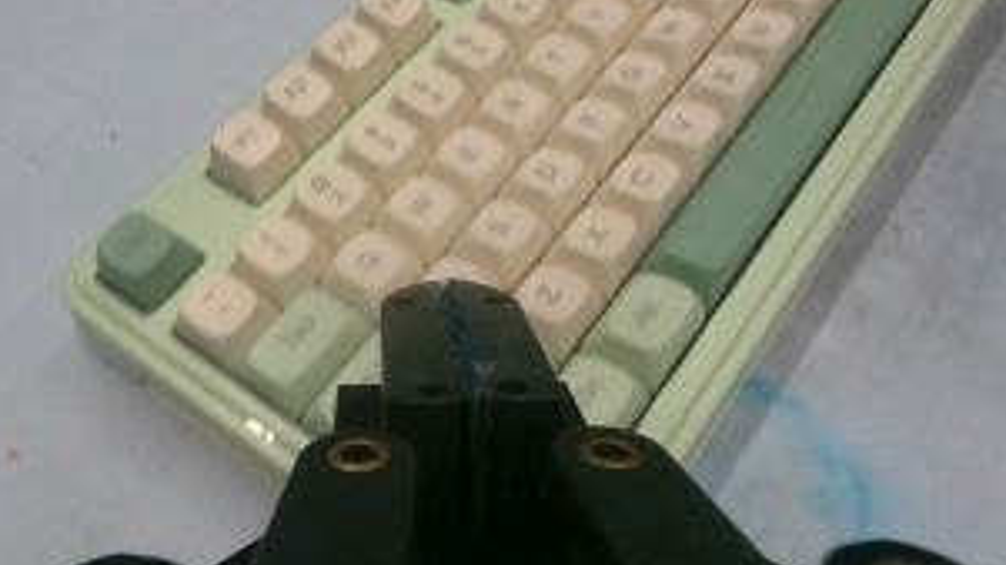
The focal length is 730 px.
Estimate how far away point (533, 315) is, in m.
0.15
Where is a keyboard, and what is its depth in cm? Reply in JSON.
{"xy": [603, 152], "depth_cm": 16.9}
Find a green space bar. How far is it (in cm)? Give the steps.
Location: (706, 245)
Endpoints: (758, 109), (821, 153)
Size in the image = sqrt((821 - 758)**2 + (153 - 109)**2) = 77 px
Physical size ~ 1.7 cm
Distance = focal length * physical size / size in the image = 730 * 1.7 / 77 = 16.1 cm
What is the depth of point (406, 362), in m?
0.10
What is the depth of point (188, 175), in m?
0.18
